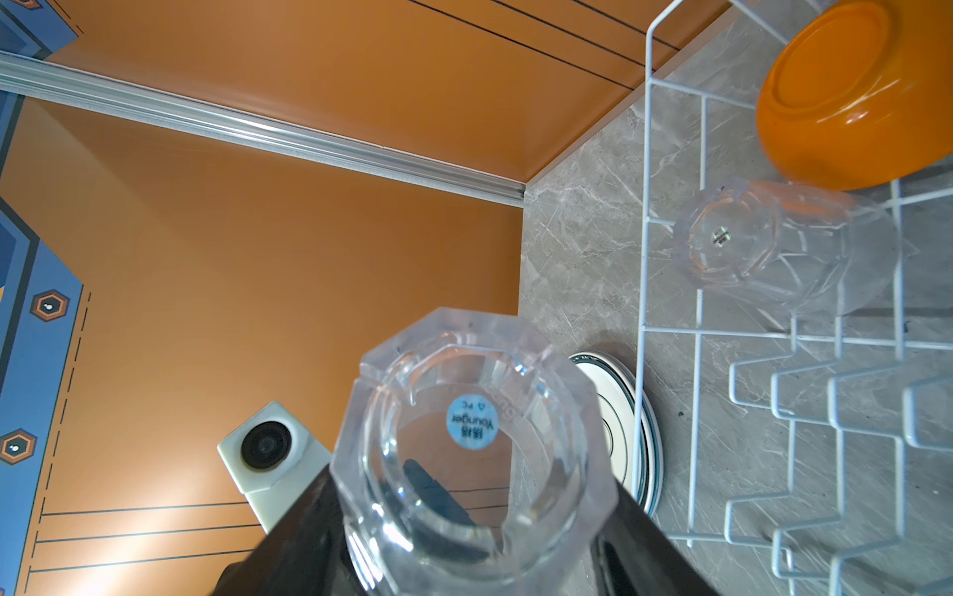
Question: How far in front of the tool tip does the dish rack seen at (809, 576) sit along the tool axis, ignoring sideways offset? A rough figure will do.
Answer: 5 cm

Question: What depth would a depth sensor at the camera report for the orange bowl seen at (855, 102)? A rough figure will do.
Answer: 19 cm

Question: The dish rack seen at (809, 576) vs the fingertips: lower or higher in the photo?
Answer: lower

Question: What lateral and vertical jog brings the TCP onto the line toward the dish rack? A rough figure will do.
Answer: 22 cm right, 16 cm down

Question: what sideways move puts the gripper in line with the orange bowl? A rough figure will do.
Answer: 22 cm right

